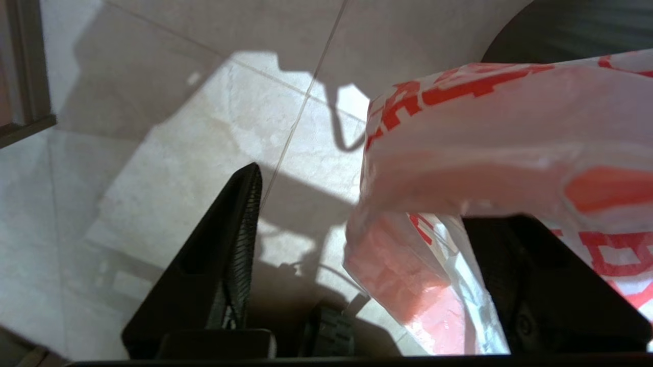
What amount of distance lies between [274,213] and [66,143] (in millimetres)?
303

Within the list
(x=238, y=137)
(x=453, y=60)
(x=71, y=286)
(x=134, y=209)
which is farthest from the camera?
(x=71, y=286)

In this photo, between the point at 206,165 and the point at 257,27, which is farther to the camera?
the point at 206,165

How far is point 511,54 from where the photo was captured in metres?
0.30

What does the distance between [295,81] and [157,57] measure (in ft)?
0.51

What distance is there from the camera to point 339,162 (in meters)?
0.40

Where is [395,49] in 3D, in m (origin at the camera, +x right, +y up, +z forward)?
(0.069, 0.139, 0.328)

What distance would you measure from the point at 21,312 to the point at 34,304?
0.205 feet

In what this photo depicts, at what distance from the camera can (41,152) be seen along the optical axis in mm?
471

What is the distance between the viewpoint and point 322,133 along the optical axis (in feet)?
1.27

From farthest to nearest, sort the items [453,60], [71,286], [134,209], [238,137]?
[71,286] → [134,209] → [238,137] → [453,60]

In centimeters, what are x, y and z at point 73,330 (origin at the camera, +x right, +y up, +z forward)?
(-54.2, -30.3, 70.3)

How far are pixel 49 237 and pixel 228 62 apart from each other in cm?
48.7

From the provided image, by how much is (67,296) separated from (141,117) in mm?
486

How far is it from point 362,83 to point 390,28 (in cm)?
5.9

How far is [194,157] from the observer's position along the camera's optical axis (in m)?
0.43

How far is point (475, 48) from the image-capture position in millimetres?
319

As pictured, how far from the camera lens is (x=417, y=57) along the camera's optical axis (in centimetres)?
33.0

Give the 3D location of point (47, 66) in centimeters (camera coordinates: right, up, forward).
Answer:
(-32.6, 14.4, 38.4)

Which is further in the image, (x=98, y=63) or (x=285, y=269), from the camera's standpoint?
(x=285, y=269)

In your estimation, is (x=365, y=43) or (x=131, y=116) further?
(x=131, y=116)

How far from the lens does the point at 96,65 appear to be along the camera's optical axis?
0.38 m

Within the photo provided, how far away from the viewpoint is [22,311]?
0.71 m
